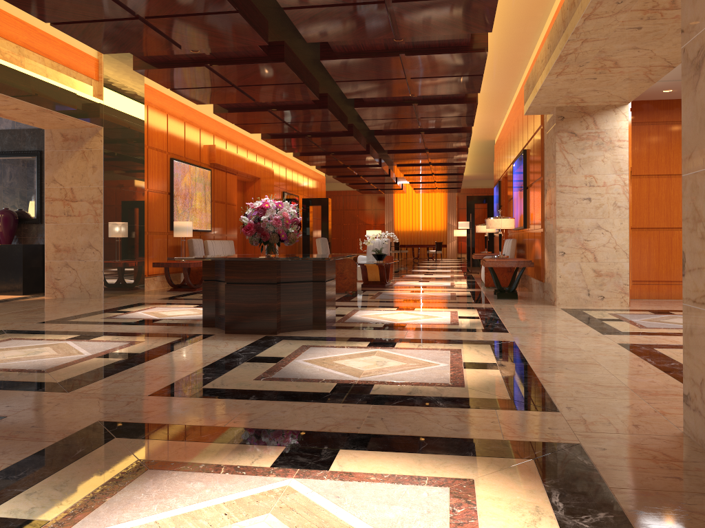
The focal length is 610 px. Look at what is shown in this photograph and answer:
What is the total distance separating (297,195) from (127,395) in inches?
738

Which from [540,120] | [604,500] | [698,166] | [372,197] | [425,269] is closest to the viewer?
[604,500]

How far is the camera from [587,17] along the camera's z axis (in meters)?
5.03

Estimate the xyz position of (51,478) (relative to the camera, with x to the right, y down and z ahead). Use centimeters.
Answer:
(-113, 90, 230)

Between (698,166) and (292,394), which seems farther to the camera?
(292,394)

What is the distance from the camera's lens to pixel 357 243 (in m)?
33.7

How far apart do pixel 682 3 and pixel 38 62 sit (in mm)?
8149

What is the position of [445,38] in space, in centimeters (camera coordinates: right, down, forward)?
(114, -246, 747)

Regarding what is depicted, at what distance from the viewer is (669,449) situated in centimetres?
259

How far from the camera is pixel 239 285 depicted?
5892 mm

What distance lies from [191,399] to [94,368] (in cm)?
126

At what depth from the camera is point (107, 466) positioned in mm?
2422

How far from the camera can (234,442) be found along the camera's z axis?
2706mm

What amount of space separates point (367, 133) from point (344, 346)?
1390 centimetres

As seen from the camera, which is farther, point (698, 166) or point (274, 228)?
point (274, 228)

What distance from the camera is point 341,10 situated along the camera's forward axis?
6.30m

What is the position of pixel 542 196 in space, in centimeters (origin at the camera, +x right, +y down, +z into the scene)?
(293, -67, 938)

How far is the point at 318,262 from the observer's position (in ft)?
20.3

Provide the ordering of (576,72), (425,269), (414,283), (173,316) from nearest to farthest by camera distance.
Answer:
(576,72) < (173,316) < (414,283) < (425,269)

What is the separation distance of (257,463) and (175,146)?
428 inches

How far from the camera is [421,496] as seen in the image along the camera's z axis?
2.13m

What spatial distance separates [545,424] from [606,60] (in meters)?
4.57

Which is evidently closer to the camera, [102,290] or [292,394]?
[292,394]
